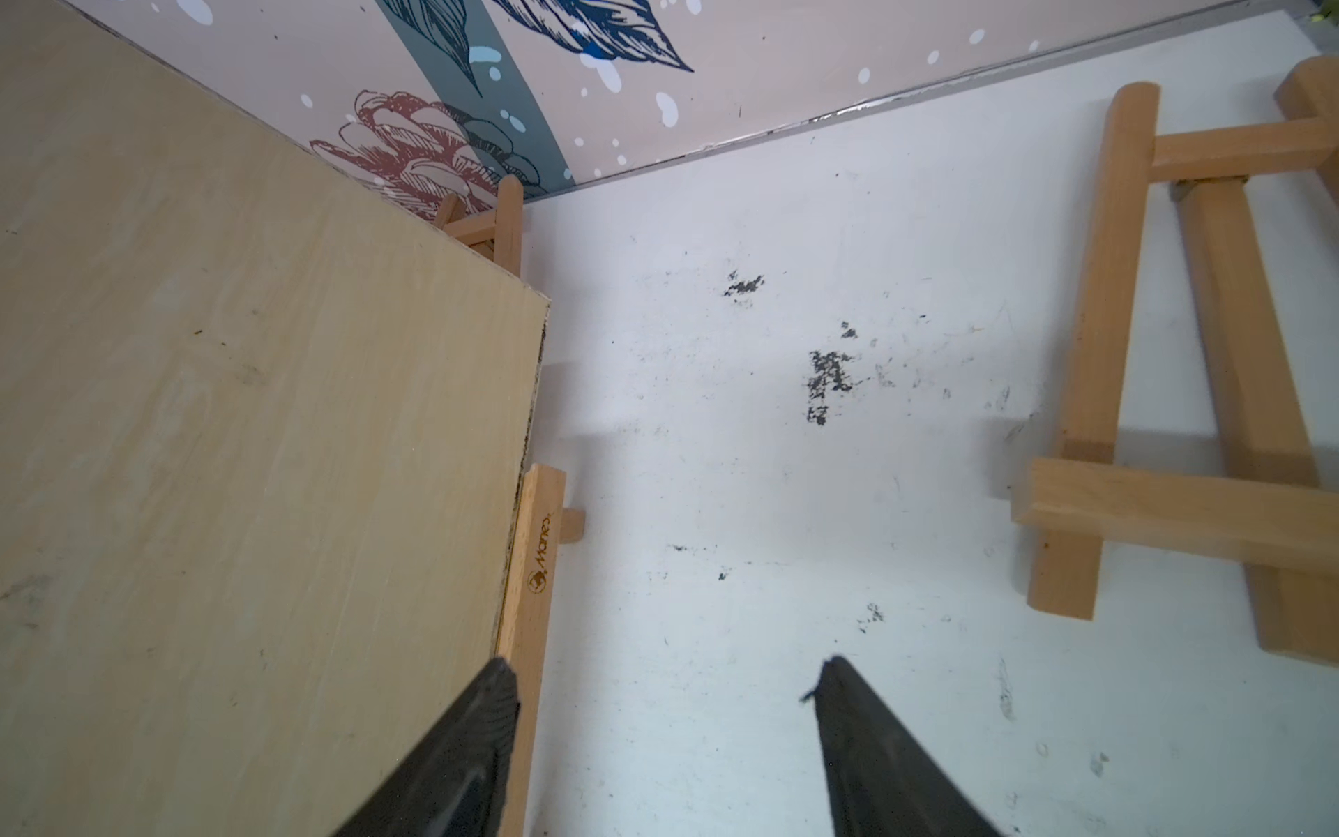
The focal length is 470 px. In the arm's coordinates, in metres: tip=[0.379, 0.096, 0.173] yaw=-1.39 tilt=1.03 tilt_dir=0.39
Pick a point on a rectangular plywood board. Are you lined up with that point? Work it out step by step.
Rectangular plywood board: pixel (272, 361)
Going straight down, the gripper lands at: (777, 700)
Error right in the picture ~ -0.175 m
Error up in the picture ~ 0.113 m
Picture right, in the arm's axes = (cos(yaw), sin(yaw)) = (cos(-1.39), sin(-1.39)) = (0.180, -0.984)
Picture up, in the arm's axes = (-sin(yaw), cos(yaw)) = (0.984, 0.180)
Move = error right * picture right + error up * picture up = -0.175 * (0.180, -0.984) + 0.113 * (0.984, 0.180) = (0.080, 0.193) m
New position = tip + move = (0.379, 0.096) + (0.080, 0.193) = (0.459, 0.289) m
Length of the move = sqrt(0.080**2 + 0.193**2) = 0.209 m
Lined up (within 0.02 m)? 0.209 >= 0.02, so no
